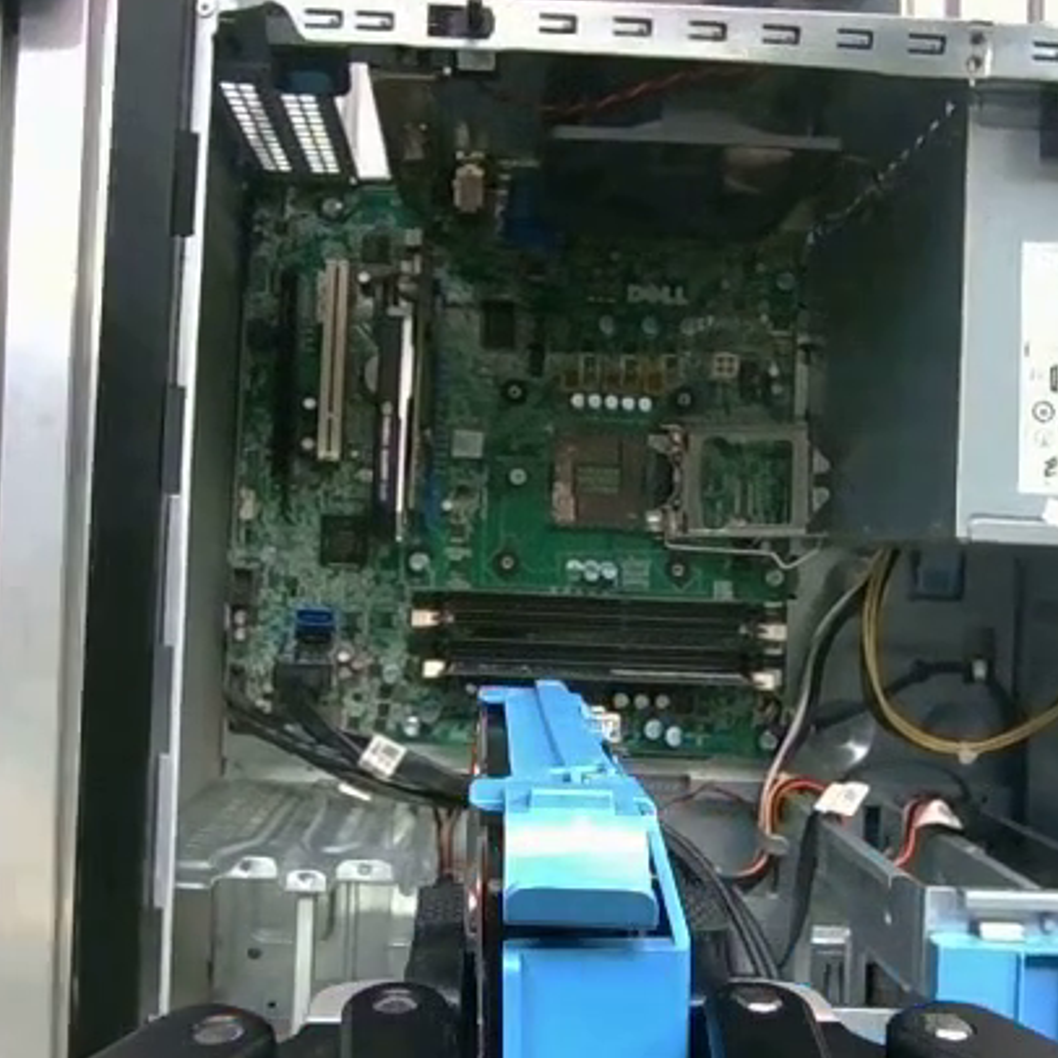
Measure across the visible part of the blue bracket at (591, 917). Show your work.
Physical span ≈ 2.2 cm
Opposite edges: (506, 926), (682, 908)
Span in the image = √((682 - 506)² + (926 - 908)²) = 177 px
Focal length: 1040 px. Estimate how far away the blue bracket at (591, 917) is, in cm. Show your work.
Depth = focal length · physical span / span in the image = 1040 · 2.2 / 177 = 12.9 cm
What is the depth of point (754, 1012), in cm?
11.3
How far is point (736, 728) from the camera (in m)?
0.453
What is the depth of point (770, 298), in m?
0.457
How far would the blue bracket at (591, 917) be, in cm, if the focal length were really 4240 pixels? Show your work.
Depth = focal length · physical span / span in the image = 4240 · 2.2 / 177 = 52.7 cm
